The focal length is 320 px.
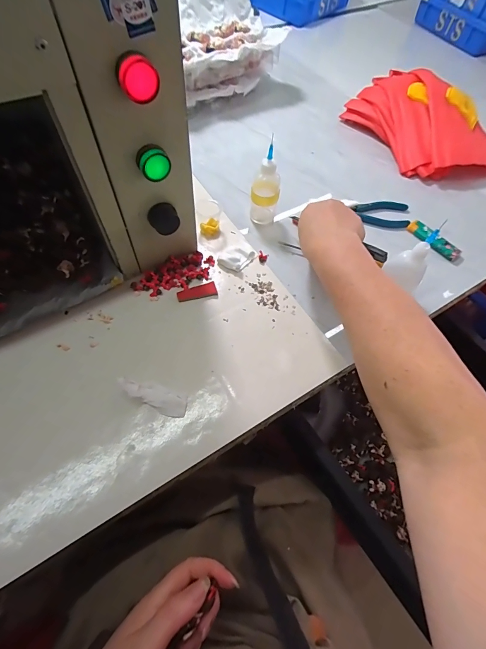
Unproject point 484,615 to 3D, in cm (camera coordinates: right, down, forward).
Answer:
(10.1, 12.1, 13.2)

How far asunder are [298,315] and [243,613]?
32.0 cm

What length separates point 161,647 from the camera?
23.8 centimetres

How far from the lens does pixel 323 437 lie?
23.60 inches

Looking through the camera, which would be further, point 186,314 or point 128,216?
point 186,314

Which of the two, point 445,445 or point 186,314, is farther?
point 186,314

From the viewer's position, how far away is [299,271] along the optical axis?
0.42 meters

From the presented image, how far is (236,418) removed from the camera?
1.073 feet

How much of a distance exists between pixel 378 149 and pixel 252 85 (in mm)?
263

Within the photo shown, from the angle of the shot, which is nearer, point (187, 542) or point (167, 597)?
point (167, 597)

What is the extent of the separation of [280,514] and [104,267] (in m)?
0.39

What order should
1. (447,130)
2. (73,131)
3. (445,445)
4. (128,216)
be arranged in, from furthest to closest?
(447,130), (128,216), (73,131), (445,445)

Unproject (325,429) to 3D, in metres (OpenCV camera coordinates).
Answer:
(0.159, 0.203, 0.612)

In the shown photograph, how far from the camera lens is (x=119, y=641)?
0.25 metres

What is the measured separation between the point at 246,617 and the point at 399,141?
688mm

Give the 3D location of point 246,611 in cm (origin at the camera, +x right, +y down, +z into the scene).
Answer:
(0.4, 29.3, 32.3)

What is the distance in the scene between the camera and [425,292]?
1.371 feet

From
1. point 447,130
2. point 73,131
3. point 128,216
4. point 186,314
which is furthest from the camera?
point 447,130

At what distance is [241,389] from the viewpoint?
0.34 meters

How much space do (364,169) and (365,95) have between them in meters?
0.16

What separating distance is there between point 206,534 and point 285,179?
50.6 centimetres

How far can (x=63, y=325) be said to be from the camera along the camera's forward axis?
0.37m

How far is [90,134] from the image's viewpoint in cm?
25.3
